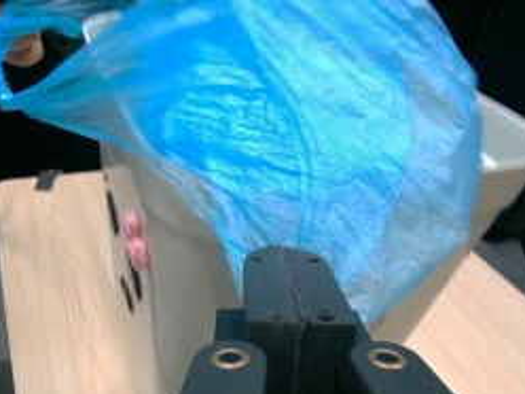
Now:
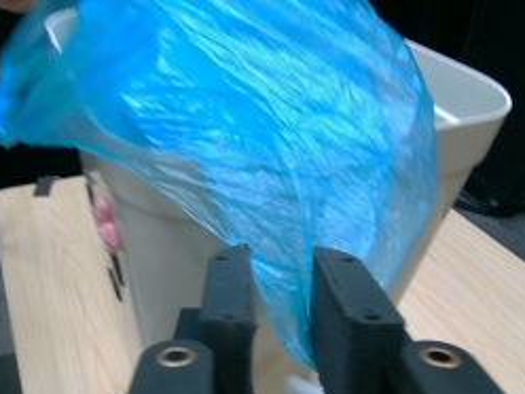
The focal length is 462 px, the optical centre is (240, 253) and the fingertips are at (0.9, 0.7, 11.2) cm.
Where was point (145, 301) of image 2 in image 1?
[167, 320]
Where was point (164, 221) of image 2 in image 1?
[193, 243]
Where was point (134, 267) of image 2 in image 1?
[161, 286]
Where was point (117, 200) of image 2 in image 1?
[149, 216]
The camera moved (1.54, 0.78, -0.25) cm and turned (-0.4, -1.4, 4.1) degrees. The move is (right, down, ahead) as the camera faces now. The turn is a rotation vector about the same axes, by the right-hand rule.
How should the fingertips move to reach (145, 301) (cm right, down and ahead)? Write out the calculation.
Match in image 1: (167, 320)
Lens distortion: small
Without the rotation = (167, 320) rotated by (0.4, 1.4, -4.1) degrees = (183, 321)
Shift in x = 183 - 145 = 38 px
Pixels from centre = 183 - 240 = -57 px
Depth = (focal length · move right - pixels from centre · move ahead) / shift = (462 · 1.54 - (-57) · (-0.25)) / 38 = (711.48 - 14.25) / 38 = 697.23 / 38 = 18.3 cm
Right of the camera = (x - centre x) · depth / focal length = (145 - 240) · 18.3 / 462 = -3.8 cm
Down from the camera = (y - centre y) · depth / focal length = (301 - 253) · 18.3 / 462 = 1.9 cm
From the fingertips = (right, down, depth) - fingertips = (-3.8, 1.9, 18.3) - (0.9, 0.7, 11.2) = (-4.7, 1.2, 7.1) cm
Between the fingers? no
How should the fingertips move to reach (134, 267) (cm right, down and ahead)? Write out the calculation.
Match in image 1: (161, 286)
Lens distortion: small
Without the rotation = (161, 286) rotated by (0.4, 1.4, -4.1) degrees = (175, 288)
Shift in x = 175 - 134 = 41 px
Pixels from centre = 175 - 240 = -65 px
Depth = (focal length · move right - pixels from centre · move ahead) / shift = (462 · 1.54 - (-65) · (-0.25)) / 41 = (711.48 - 16.25) / 41 = 695.23 / 41 = 17.0 cm
Right of the camera = (x - centre x) · depth / focal length = (134 - 240) · 17.0 / 462 = -3.9 cm
Down from the camera = (y - centre y) · depth / focal length = (267 - 253) · 17.0 / 462 = 0.5 cm
From the fingertips = (right, down, depth) - fingertips = (-3.9, 0.5, 17.0) - (0.9, 0.7, 11.2) = (-4.8, -0.2, 5.8) cm
Between the fingers? no
